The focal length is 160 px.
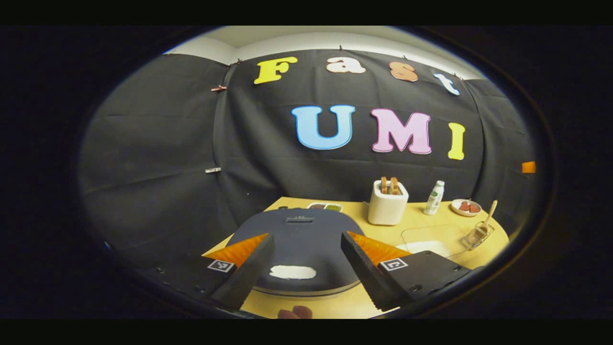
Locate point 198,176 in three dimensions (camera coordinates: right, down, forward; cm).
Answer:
(-68.9, 0.0, 80.2)

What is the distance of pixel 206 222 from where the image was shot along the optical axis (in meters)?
0.849

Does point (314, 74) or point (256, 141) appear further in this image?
point (256, 141)

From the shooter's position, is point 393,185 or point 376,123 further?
point 376,123

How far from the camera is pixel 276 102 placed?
30.02 inches

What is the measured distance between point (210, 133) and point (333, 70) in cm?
88.3

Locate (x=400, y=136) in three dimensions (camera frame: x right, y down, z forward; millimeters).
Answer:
(500, -238, 671)

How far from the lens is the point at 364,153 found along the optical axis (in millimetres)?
752

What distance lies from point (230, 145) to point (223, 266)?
39.22 inches

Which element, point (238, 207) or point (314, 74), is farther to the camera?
point (238, 207)

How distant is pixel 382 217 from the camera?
51.1 centimetres

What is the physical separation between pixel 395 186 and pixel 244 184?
2.929 ft

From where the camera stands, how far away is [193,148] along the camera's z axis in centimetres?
74.7

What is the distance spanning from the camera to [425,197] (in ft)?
2.221

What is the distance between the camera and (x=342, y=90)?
0.668 metres

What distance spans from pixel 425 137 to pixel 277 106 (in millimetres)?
853

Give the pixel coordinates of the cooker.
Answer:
(301,239)

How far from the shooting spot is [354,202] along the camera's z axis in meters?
0.789

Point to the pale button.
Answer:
[292, 272]
